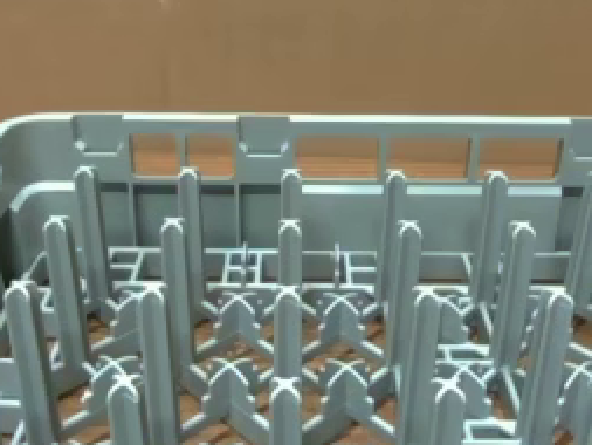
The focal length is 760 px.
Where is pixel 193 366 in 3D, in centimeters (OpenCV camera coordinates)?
(-5.2, 7.1, 38.4)

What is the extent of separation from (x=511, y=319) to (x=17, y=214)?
267 mm

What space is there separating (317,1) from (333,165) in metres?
0.132

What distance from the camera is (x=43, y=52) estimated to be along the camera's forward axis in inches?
24.02

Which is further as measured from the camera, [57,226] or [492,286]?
[492,286]

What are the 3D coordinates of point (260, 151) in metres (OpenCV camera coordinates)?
(-0.020, -0.041, 0.433)

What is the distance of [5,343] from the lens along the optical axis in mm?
383

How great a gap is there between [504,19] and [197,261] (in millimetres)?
315

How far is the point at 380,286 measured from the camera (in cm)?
43.7

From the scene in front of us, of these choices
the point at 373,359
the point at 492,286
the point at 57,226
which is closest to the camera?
the point at 57,226

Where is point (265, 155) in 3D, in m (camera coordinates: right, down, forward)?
(-0.018, -0.039, 0.434)

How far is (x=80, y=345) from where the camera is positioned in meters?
0.381

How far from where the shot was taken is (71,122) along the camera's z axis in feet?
1.380

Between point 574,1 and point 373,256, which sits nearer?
point 373,256

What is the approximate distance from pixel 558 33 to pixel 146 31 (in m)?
0.322

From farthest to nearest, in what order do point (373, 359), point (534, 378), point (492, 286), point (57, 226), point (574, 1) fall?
point (574, 1)
point (492, 286)
point (373, 359)
point (57, 226)
point (534, 378)

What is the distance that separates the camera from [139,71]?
0.613 metres

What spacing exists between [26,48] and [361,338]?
38.5 cm

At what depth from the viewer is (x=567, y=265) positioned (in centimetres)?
46.0

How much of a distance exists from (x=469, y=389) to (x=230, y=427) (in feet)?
0.384

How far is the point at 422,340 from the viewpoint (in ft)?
0.999

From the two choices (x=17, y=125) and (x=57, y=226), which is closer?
(x=57, y=226)

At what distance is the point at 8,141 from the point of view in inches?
15.99
